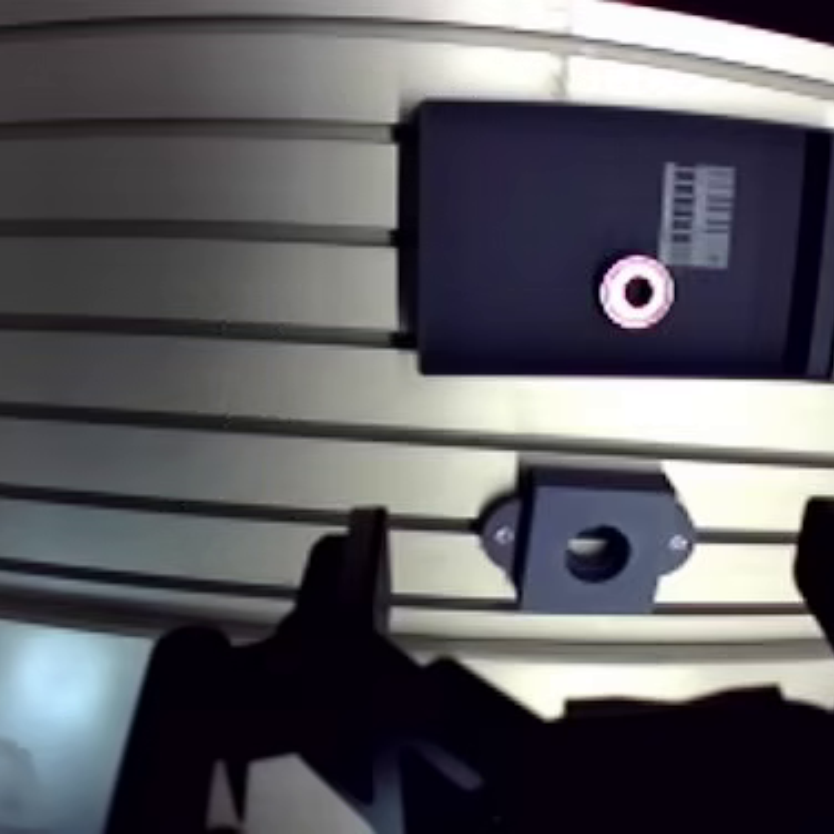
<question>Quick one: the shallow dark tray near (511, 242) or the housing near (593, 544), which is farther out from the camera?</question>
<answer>The housing</answer>
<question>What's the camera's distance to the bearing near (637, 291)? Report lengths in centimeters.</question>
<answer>~40.2 cm</answer>
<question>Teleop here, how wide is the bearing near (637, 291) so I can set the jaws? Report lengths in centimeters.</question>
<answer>~3.6 cm</answer>
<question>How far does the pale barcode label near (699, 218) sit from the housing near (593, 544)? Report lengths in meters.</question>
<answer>~0.185 m</answer>
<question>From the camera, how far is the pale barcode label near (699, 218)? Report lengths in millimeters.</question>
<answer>~391 mm</answer>
